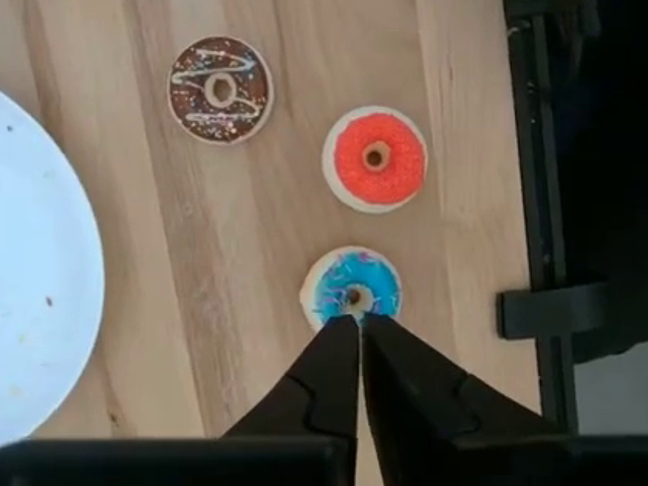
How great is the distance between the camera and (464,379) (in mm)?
73

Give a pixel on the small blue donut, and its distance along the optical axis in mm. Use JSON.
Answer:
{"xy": [351, 287], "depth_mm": 245}

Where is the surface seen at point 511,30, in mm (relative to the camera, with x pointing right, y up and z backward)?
(94, 107, -254)

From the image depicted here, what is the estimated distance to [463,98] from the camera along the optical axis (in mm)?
256

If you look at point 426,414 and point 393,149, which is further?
point 393,149

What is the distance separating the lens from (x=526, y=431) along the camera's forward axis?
5.8 centimetres

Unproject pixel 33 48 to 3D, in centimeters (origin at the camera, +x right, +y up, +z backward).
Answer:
(-13.8, 9.2, -23.0)

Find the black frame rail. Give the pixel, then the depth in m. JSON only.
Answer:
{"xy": [532, 188], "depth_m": 0.266}

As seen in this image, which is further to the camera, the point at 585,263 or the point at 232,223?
the point at 585,263

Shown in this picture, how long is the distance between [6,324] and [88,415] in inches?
2.43

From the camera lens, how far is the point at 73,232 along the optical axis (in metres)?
0.234

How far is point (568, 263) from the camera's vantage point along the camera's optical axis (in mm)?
275

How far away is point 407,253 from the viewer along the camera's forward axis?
0.862ft

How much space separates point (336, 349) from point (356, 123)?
16.4 centimetres

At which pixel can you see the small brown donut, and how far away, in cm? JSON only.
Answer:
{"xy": [220, 87], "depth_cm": 22.6}

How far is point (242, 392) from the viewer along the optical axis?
10.33 inches

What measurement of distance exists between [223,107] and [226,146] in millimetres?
24

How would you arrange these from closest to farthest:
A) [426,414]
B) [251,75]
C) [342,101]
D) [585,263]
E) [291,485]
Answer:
[291,485]
[426,414]
[251,75]
[342,101]
[585,263]

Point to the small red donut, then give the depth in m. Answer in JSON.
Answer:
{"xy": [373, 157], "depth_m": 0.233}

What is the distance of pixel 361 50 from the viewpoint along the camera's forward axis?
0.811ft

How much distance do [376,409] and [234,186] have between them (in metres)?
0.177
